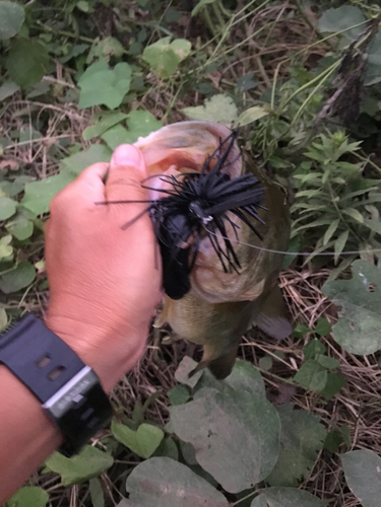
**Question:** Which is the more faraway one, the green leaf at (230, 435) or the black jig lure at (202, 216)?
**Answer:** The green leaf

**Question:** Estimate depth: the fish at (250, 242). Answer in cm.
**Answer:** 41.7cm

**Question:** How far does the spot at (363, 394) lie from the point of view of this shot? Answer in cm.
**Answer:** 63.5cm

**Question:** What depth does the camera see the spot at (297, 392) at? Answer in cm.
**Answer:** 64.8cm

